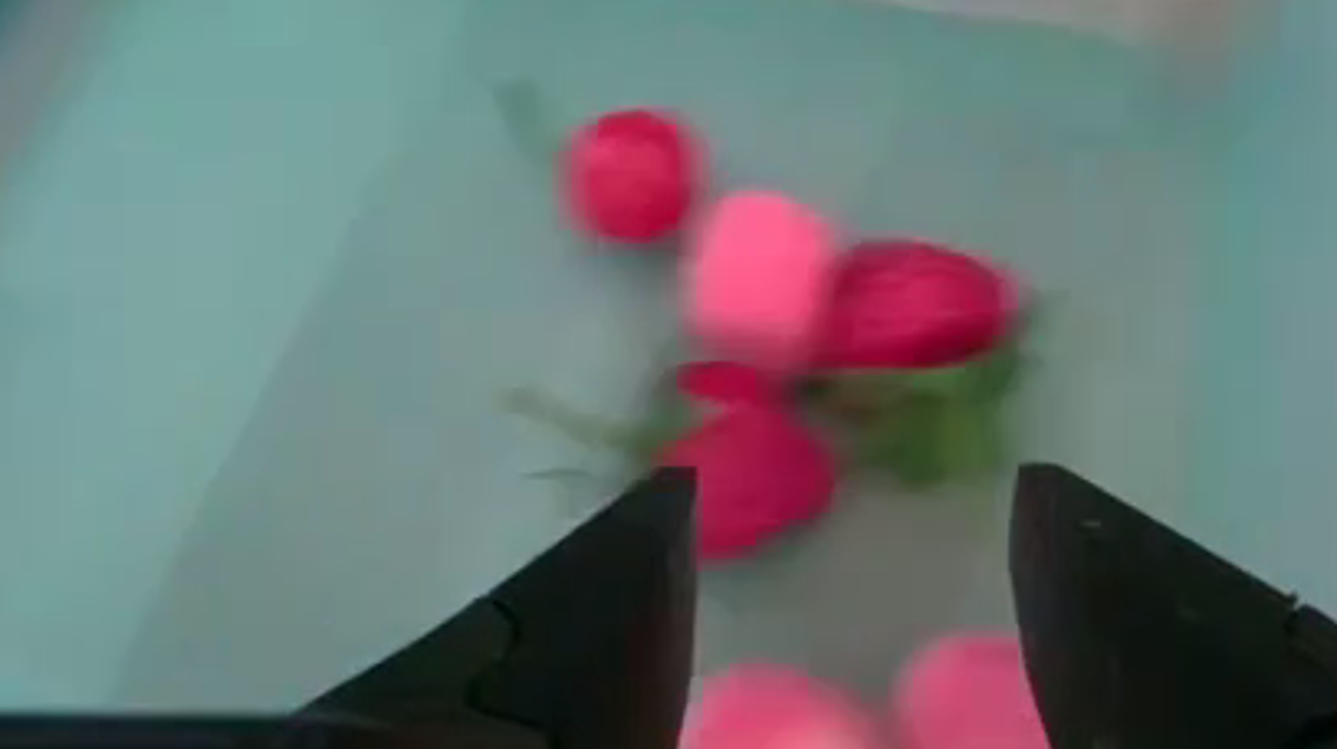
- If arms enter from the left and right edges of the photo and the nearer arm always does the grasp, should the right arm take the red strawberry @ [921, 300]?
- yes
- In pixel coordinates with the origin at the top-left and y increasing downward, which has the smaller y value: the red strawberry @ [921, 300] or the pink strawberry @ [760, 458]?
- the red strawberry
